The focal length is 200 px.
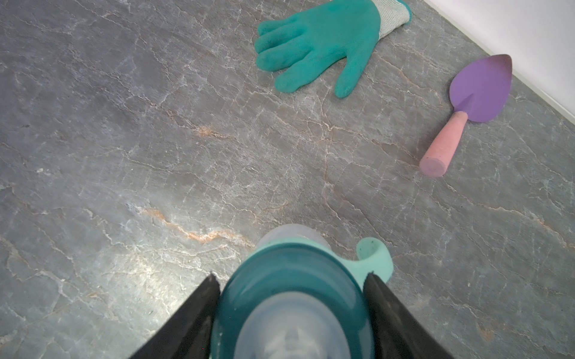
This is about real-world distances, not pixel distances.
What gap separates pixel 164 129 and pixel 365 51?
0.851 feet

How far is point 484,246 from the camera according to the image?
239 millimetres

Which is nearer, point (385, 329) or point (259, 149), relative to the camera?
point (385, 329)

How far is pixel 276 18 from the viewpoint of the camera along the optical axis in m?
0.28

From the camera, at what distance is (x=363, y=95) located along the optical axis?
0.870ft

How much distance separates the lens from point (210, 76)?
0.829 feet

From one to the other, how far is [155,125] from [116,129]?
0.142ft

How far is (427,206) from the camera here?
9.57 inches

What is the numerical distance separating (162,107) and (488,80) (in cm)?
42.5

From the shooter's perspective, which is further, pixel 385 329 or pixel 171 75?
pixel 171 75

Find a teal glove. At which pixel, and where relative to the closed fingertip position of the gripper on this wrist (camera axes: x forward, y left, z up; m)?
(317, 46), offset (0.159, -0.036, 0.202)

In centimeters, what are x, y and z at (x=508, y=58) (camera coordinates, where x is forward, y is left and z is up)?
(27.3, -29.9, 14.8)

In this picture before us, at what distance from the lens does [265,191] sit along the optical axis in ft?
0.76

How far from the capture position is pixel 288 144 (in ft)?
0.80

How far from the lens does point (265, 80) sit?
0.847ft

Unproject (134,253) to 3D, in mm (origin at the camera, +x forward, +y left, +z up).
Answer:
(207, 160, -76)

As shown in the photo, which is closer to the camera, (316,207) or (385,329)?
(385,329)

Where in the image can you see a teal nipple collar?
(292, 279)

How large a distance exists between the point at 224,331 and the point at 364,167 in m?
0.21

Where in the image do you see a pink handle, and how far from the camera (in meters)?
(444, 145), 0.224 meters
